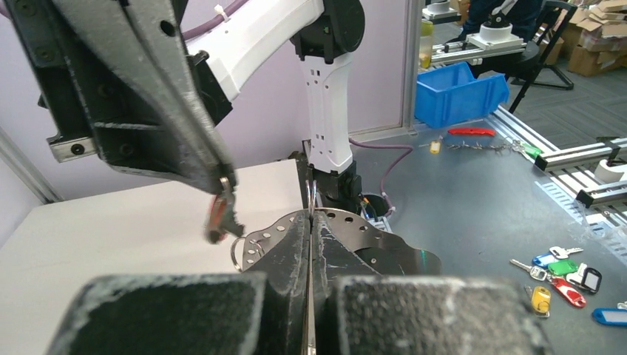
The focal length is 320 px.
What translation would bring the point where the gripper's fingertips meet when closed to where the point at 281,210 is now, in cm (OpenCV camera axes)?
(-7.4, 5.3, 56.3)

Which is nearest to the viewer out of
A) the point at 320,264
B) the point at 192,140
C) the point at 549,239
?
the point at 320,264

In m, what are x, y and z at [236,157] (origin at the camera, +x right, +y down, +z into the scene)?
(-0.225, -0.061, 0.907)

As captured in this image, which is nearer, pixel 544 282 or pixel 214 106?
pixel 214 106

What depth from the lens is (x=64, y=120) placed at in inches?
6.14

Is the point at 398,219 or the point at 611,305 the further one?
the point at 398,219

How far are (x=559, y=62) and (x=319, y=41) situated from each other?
12.092 feet

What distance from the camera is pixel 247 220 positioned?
2.286 ft

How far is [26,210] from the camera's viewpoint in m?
0.821

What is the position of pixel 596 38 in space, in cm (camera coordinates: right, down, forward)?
(230.1, -114.5, 258.3)

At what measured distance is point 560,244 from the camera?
0.552 m

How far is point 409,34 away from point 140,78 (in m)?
0.763

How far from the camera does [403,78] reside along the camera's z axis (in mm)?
835

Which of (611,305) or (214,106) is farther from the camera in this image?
(611,305)

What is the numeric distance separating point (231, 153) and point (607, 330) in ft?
2.742

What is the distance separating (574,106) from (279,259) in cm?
320.3

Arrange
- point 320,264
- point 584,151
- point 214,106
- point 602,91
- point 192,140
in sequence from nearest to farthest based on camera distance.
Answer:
point 320,264 → point 192,140 → point 214,106 → point 584,151 → point 602,91

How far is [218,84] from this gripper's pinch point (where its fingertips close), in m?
0.188

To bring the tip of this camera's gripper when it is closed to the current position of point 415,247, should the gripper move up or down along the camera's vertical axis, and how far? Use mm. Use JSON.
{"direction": "down", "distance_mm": 109}

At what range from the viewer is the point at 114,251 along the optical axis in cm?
67.5

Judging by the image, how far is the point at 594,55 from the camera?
106.22 inches

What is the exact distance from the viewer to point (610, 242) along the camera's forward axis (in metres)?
0.543

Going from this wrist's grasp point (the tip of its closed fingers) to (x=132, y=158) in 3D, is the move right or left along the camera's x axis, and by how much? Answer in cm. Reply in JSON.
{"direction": "left", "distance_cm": 9.1}

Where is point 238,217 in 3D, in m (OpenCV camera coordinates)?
(-0.171, 0.087, 0.708)

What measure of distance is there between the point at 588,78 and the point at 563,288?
10.716ft

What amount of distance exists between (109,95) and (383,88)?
0.773 metres

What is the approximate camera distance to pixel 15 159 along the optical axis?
0.795 m
